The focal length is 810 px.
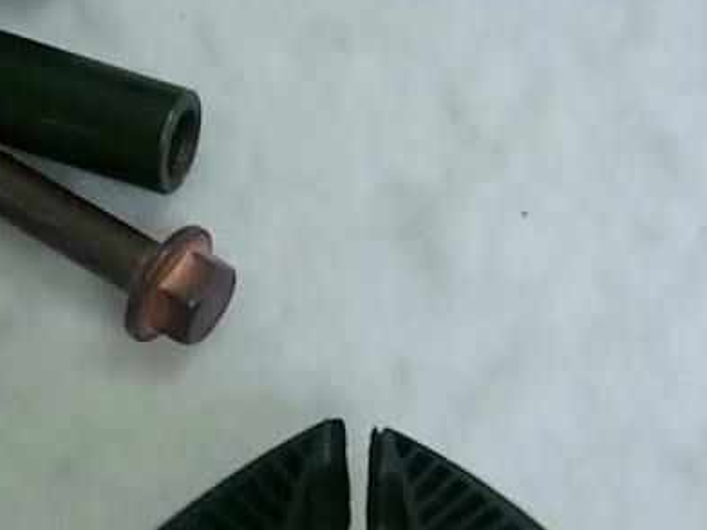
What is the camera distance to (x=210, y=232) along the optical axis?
0.14 m

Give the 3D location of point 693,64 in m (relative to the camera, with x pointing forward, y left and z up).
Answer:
(0.146, -0.061, 0.036)

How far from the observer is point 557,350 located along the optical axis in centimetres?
13.8

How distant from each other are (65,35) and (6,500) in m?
0.08

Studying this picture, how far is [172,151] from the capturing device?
5.33 inches

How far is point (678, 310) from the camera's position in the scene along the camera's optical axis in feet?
0.46

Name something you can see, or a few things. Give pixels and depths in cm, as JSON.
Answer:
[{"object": "sleeve", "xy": [84, 111], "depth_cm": 13.1}, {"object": "bolt", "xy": [47, 210], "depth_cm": 13.4}]

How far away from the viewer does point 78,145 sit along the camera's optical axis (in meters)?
0.13

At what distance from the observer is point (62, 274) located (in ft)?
0.46

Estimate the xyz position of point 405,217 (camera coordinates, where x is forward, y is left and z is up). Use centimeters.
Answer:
(14.2, -0.9, 0.8)

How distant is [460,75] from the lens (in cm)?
14.6

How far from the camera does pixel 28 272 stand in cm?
14.1

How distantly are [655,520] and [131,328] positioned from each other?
0.09 metres

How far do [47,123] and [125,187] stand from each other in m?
0.02

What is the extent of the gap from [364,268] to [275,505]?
0.153 ft
